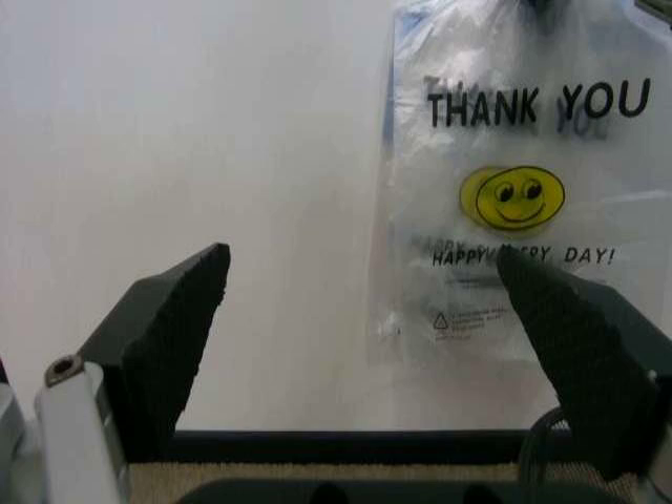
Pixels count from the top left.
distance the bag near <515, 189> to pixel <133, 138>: 49.8 centimeters.
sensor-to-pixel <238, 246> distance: 49.0 centimeters.
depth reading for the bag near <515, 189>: 43.0 centimeters.
